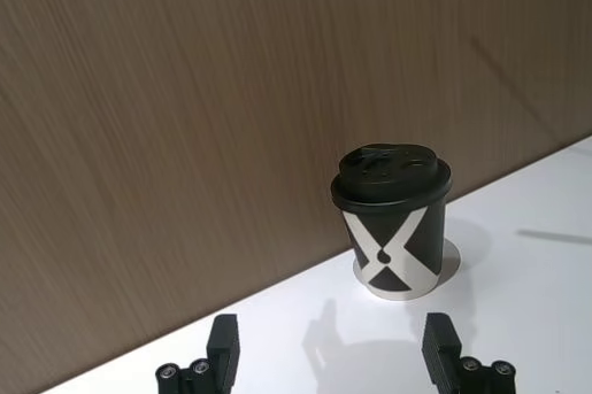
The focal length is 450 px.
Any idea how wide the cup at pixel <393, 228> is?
2.9 in

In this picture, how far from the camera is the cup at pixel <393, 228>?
12.4 in

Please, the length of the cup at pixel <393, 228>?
4.8 in

